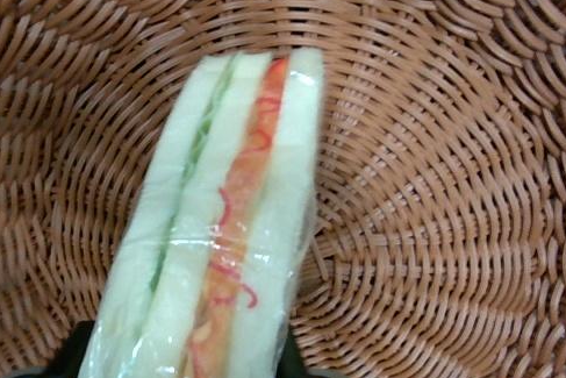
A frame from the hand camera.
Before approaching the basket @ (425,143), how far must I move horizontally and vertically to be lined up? Jog 94 mm to the right and 70 mm up.
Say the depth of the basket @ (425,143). I'd say 178 mm.
